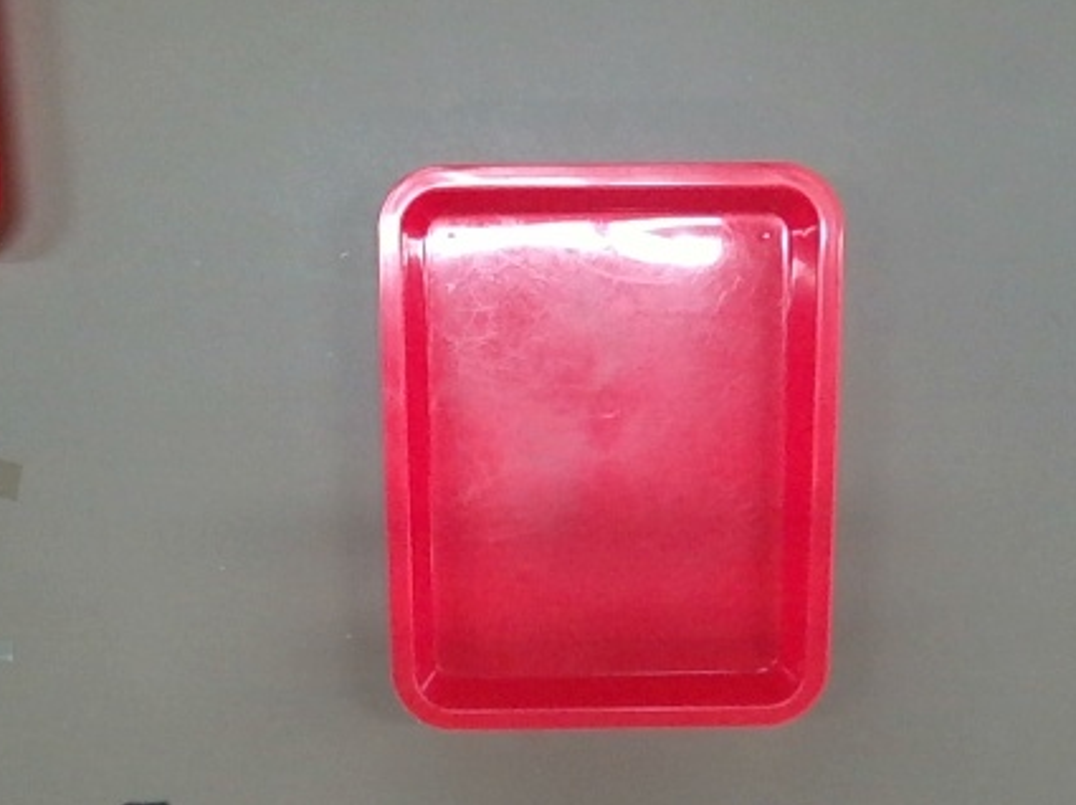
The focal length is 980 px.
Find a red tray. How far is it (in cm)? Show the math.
Location: (611, 337)
Edges: (611, 165), (611, 725)
Span in the image = 725 - 165 = 560 px
True span ≈ 32.9 cm
Distance from the camera = focal length × true span / span in the image = 980 × 32.9 / 560 = 57.6 cm
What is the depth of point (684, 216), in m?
0.581
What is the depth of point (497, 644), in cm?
61.9
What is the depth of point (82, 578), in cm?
61.5
